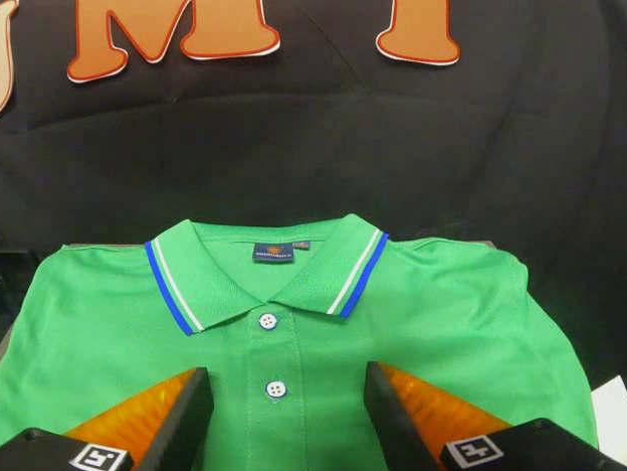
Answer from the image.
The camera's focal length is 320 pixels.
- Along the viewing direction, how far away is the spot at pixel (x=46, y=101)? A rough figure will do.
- Somewhere near 42 cm.
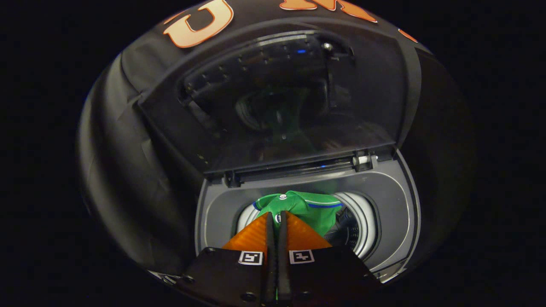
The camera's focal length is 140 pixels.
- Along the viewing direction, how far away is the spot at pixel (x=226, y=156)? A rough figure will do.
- Somewhere near 27 cm.
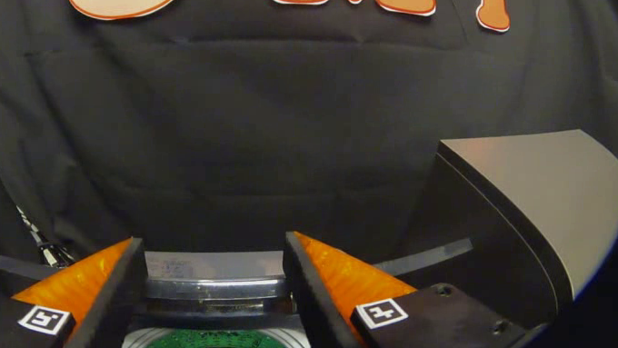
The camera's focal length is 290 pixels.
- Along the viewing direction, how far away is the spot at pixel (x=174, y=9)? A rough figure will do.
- Somewhere near 43 cm.
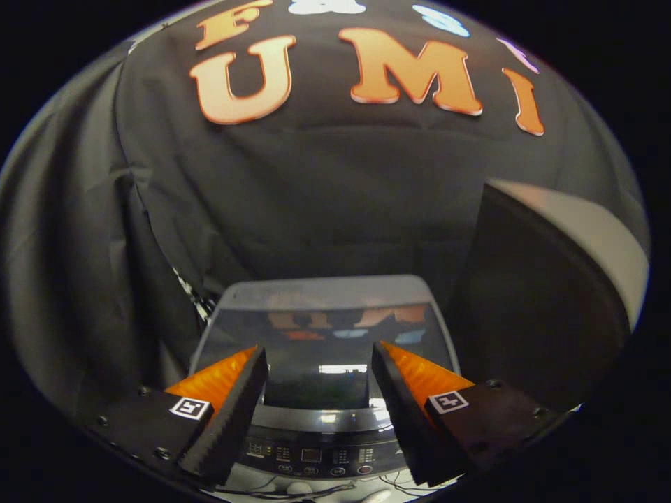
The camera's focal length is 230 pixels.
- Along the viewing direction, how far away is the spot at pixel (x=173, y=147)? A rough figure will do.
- Somewhere near 52 cm.
